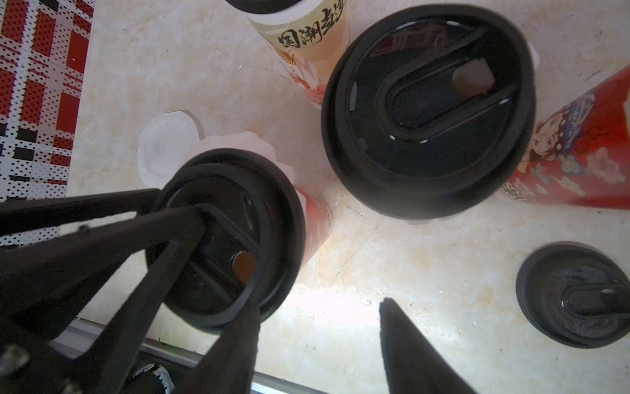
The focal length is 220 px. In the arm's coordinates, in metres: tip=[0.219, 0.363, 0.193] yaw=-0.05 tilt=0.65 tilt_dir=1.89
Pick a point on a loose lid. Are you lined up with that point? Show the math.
Loose lid: pixel (576, 293)
Going straight down, the gripper lands at: (357, 259)
Error right in the image ≈ 0.204 m
Error up in the image ≈ -0.019 m
Image right, in the arm's axes = (cos(yaw), sin(yaw)) = (cos(-0.05), sin(-0.05)) = (0.999, -0.050)
Image up, in the arm's axes = (-sin(yaw), cos(yaw)) = (0.050, 0.999)
Move = error right × image right + error up × image up = 0.204 × (0.999, -0.050) + (-0.019) × (0.050, 0.999) = (0.203, -0.029) m
Target = tip + move = (0.219, 0.363) + (0.203, -0.029) = (0.422, 0.334) m
Length of the move = √(0.203² + (-0.029)²) = 0.205 m
Lined up (within 0.02 m)? 0.205 ≥ 0.02, so no
